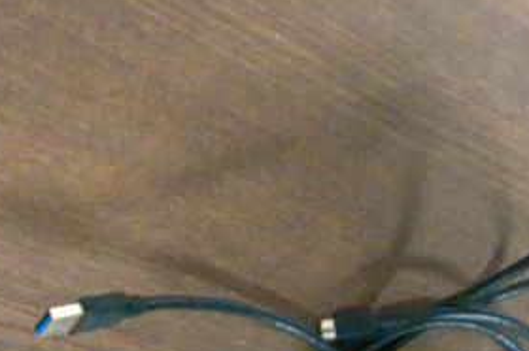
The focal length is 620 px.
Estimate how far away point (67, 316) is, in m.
0.232
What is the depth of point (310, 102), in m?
0.299
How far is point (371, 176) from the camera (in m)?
0.305
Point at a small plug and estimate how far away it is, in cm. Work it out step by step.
Pixel: (97, 312)
Opposite edges: (37, 324), (142, 303)
Span in pixels = sqrt((142 - 37)^2 + (324 - 303)^2) = 107 px
Physical span ≈ 4.1 cm
Distance from the camera = focal length * physical span / span in pixels = 620 * 4.1 / 107 = 23.8 cm
